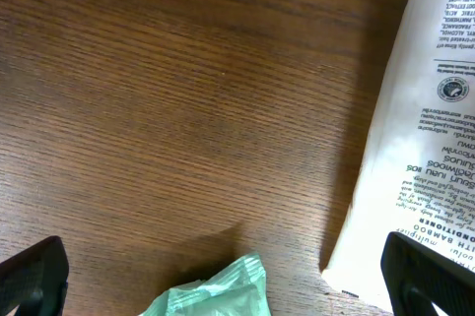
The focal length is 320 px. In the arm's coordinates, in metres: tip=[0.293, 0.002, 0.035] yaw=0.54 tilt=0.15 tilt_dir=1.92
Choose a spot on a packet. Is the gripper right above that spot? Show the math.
Packet: pixel (447, 188)
Spot straight below the gripper: (221, 183)
Offset right in the picture ≈ 0.074 m
Offset up in the picture ≈ 0.014 m
Picture right, in the arm's axes = (cos(yaw), sin(yaw)) = (cos(0.54), sin(0.54)) = (0.858, 0.514)
Picture up, in the arm's axes = (-sin(yaw), cos(yaw)) = (-0.514, 0.858)
Move = offset right · picture right + offset up · picture up = 0.074 · (0.858, 0.514) + 0.014 · (-0.514, 0.858) = (0.056, 0.050) m
New position = tip + move = (0.293, 0.002) + (0.056, 0.050) = (0.349, 0.052) m
Length of the move = √(0.056² + 0.050²) = 0.075 m
Lined up (within 0.02 m)? 0.075 ≥ 0.02, so no
